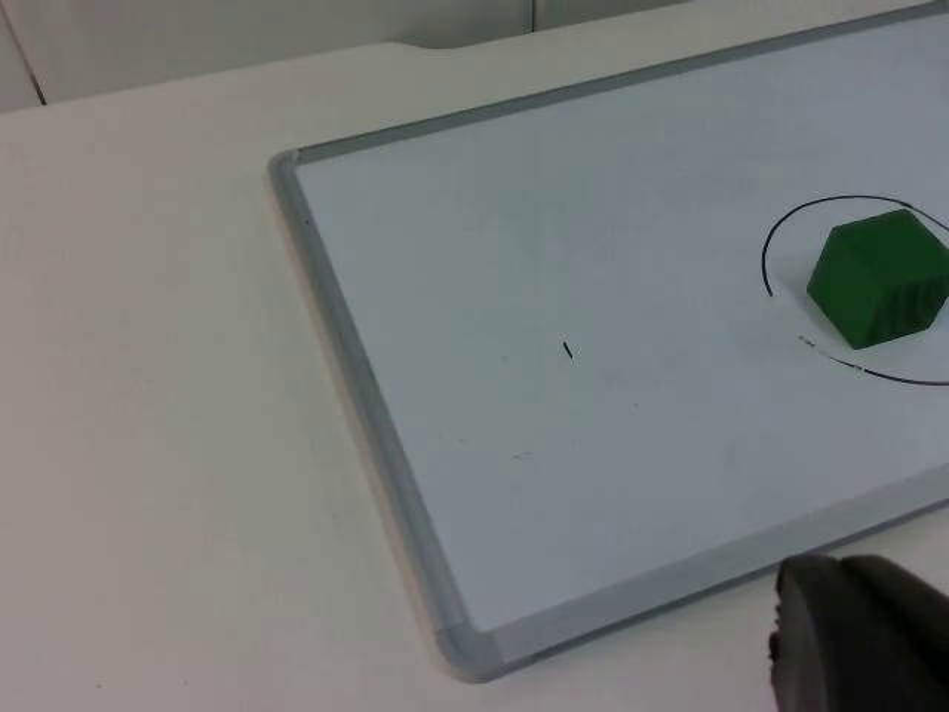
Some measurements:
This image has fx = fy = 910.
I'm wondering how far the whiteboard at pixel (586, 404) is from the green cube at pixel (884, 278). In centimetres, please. 16.5 cm
